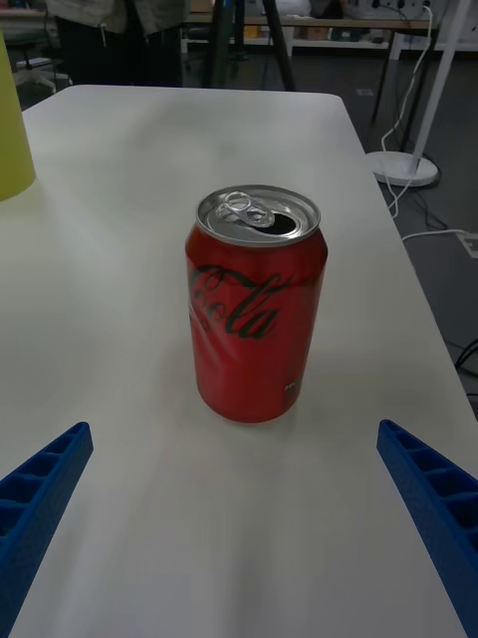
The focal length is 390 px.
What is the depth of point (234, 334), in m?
0.181
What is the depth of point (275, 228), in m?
0.170
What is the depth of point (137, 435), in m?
0.228
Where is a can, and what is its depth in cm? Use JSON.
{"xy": [256, 275], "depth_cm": 15.9}
